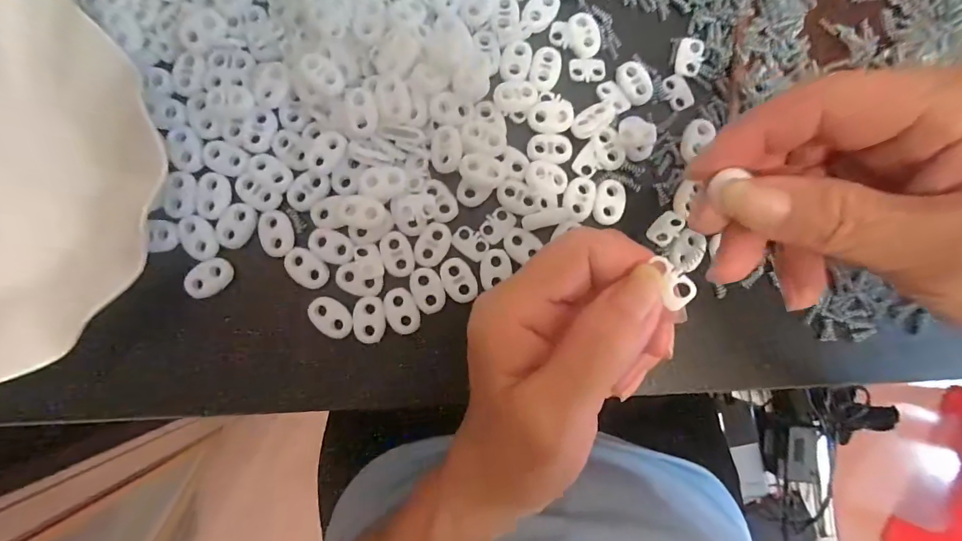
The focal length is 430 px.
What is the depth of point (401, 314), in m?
0.20
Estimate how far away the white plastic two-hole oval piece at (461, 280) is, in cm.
20.8
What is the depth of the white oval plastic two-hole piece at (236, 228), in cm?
20.5
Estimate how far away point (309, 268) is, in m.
0.20
